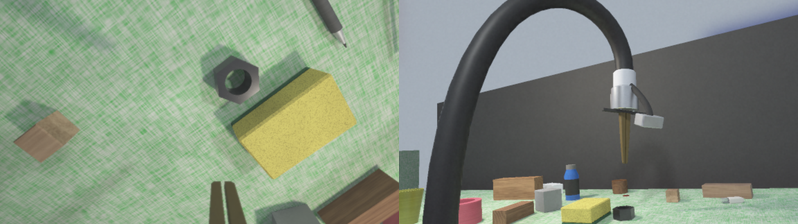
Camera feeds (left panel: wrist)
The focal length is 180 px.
Q1. Looking at this frame, how far are the fingertips from the cube at x=46, y=136?
[A] 3 inches [B] 6 inches
A1. B

Q2. Determine whether the gripper is lined up with the sponge at x=294, y=120 to a tolerance of 1.6 inches.
[A] Yes [B] No
A2. B

Q3. Estimate depth: the nut.
[A] 7 inches [B] 4 inches
A3. A

Q4. Is the target, the nut, left or right of where the fingers are?
[A] right [B] left
A4. A

Q5. Still short of the sponge at x=294, y=120 after the jaws advance 1 inch straight ahead?
[A] Yes [B] No
A5. A

